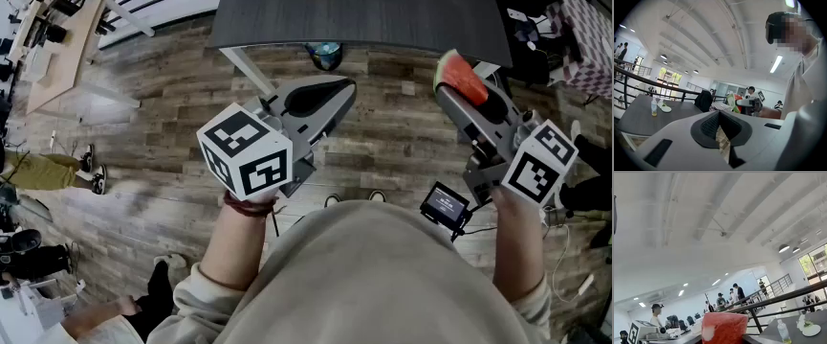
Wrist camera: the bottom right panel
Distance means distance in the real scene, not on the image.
The distance separating pixel (636, 238) and pixel (683, 229) is roughly 1.30m.
Measured from the camera, pixel (639, 274) is 2.13m away.
The vector from pixel (639, 274) to pixel (641, 273) has a length of 0.05m.
From pixel (788, 337) to pixel (728, 206) it is 3.39m.
